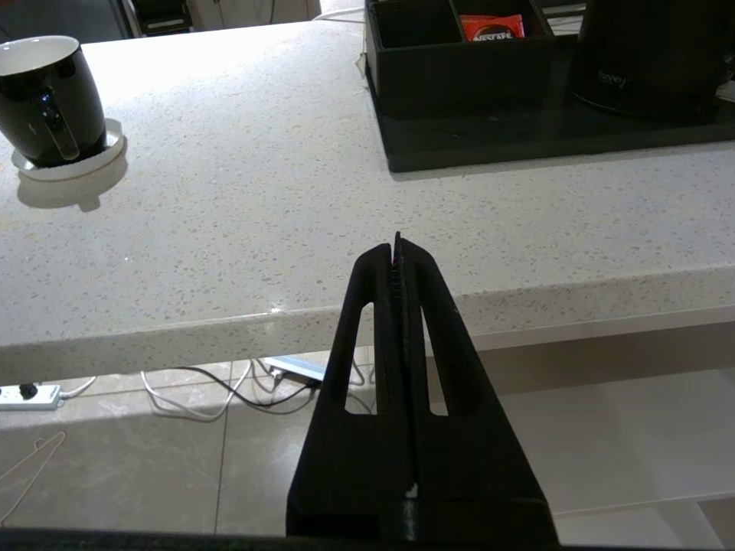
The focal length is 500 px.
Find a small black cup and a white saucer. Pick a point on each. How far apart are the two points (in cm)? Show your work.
Small black cup: pixel (40, 96), depth ~ 37.4 cm
White saucer: pixel (87, 167), depth ~ 40.7 cm
Gap across the image ~ 5.1 cm
Depth gap = 40.7 - 37.4 = 3.3 cm
Straight-line distance = sqrt(gap across the image**2 + depth gap**2) = sqrt(5.1**2 + 3.3**2) = 6.1 cm
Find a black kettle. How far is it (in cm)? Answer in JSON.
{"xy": [658, 53], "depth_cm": 38.8}
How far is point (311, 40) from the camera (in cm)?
59.0
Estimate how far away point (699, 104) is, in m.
0.40
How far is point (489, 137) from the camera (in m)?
0.39
